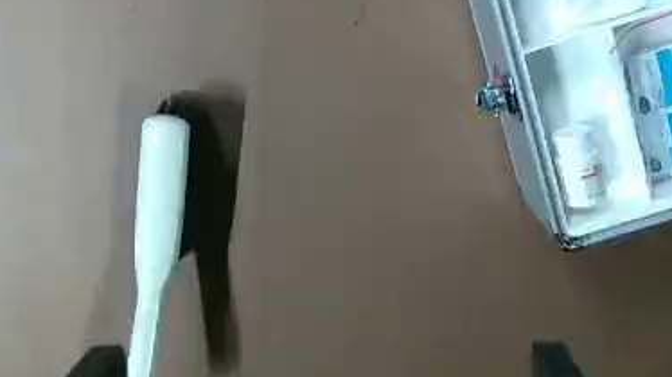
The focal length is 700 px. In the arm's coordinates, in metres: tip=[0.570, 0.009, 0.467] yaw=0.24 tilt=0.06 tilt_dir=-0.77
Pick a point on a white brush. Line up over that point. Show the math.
White brush: pixel (162, 176)
Where the gripper would land: (349, 82)
Error right in the picture ≈ -0.151 m
Error up in the picture ≈ -0.067 m
Picture right, in the arm's axes = (cos(yaw), sin(yaw)) = (cos(0.24), sin(0.24)) = (0.971, 0.238)
Picture up, in the arm's axes = (-sin(yaw), cos(yaw)) = (-0.238, 0.971)
Move = error right × picture right + error up × picture up = -0.151 × (0.971, 0.238) + (-0.067) × (-0.238, 0.971) = (-0.131, -0.101) m
New position = tip + move = (0.570, 0.009) + (-0.131, -0.101) = (0.439, -0.092) m
Length of the move = √((-0.131)² + (-0.101)²) = 0.165 m
Lined up already (within 0.02 m)? 0.165 ≥ 0.02, so no
